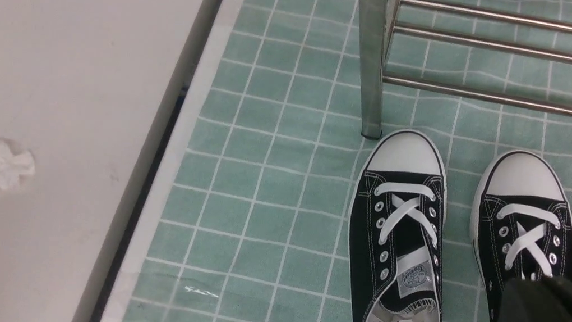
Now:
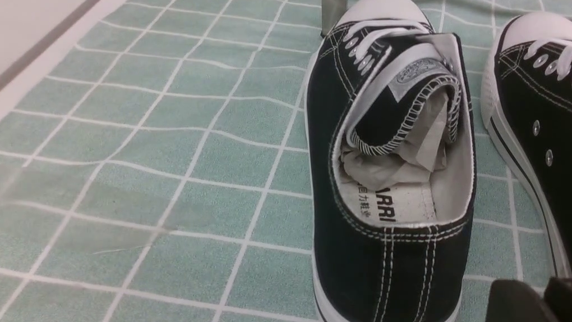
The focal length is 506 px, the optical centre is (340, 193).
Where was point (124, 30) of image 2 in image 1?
[217, 125]
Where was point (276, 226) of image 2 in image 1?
out of view
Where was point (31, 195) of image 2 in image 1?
[190, 299]
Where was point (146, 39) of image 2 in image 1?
[234, 138]
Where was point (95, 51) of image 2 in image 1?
[200, 154]
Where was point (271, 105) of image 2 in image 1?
[326, 216]
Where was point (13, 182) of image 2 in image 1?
[177, 287]
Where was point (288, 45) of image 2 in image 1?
[337, 143]
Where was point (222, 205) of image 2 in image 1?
[300, 308]
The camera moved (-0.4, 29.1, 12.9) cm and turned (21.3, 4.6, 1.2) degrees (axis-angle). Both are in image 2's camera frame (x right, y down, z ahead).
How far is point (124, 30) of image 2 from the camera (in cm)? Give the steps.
Same point in image 1: (217, 125)
Lens distortion: small
Corrected for the turn = (217, 125) rotated by (-21.3, -4.6, -1.2) degrees = (170, 320)
Shift in y = 320 - 30 = 290 px
Pixels from centre = 320 - 193 = 127 px
Depth = (focal length · move down - pixels from centre · move ahead) / shift = (506 · 29.1 - 127 · 12.9) / 290 = (14724.6 - 1638.3) / 290 = 13086.3 / 290 = 45.1 cm
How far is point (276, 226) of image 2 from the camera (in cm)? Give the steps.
Same point in image 1: out of view, so can't triangulate
Depth ≈ 29.6 cm
